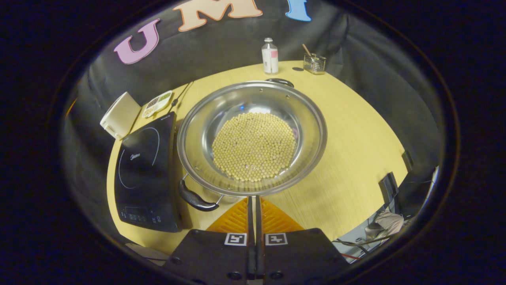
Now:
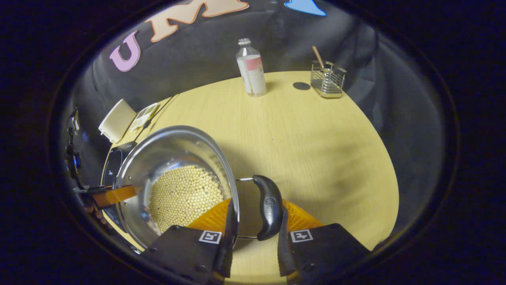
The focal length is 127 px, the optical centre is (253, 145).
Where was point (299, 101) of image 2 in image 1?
[302, 77]
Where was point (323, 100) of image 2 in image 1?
[314, 75]
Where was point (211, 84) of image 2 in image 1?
[225, 72]
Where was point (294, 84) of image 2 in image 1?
[293, 68]
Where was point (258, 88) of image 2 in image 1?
[275, 69]
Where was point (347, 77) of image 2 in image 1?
[326, 62]
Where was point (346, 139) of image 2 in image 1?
[337, 92]
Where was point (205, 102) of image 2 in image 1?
[232, 81]
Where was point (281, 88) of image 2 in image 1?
[285, 71]
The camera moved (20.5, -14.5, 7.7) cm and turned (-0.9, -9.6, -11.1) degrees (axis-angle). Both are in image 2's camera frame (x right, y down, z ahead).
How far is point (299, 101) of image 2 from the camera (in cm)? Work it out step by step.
In image 1: (302, 77)
Lens distortion: too large to triangulate
Depth ≈ 29.5 cm
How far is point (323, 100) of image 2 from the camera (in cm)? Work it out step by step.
In image 1: (314, 75)
Lens distortion: too large to triangulate
Depth ≈ 28.7 cm
